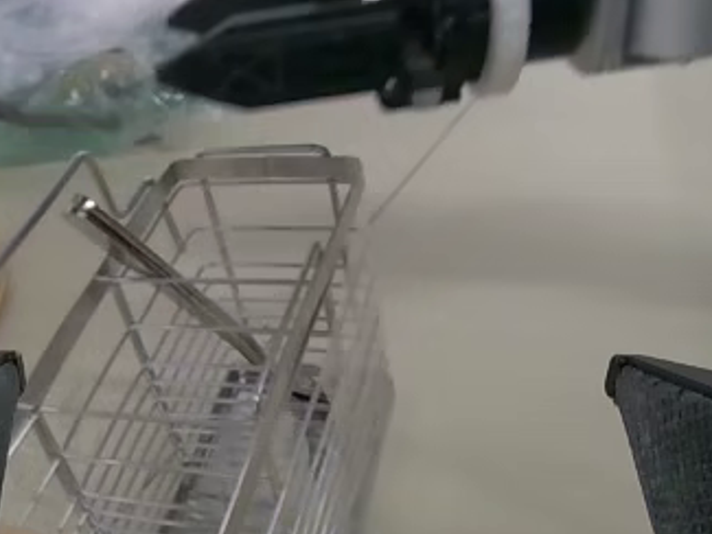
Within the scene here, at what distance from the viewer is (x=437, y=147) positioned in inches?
22.90

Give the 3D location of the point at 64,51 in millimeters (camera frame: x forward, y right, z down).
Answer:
(646, -221, -164)

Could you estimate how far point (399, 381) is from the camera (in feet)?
1.354

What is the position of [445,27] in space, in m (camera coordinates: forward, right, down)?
(0.282, 0.027, -0.074)

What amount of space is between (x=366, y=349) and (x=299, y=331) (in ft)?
0.384

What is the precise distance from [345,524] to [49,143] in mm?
425

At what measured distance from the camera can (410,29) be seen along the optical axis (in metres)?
0.282

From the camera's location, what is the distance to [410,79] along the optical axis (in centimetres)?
29.0

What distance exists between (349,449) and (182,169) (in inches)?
4.99

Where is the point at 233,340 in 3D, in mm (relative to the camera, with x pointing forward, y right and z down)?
(333, -48, 29)

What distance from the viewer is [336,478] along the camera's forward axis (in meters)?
0.321

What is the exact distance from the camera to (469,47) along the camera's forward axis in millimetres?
287

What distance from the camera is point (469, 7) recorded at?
0.282m

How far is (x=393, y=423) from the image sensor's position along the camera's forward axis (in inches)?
15.49

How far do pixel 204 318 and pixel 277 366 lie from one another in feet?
0.291

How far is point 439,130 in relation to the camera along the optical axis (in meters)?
0.601
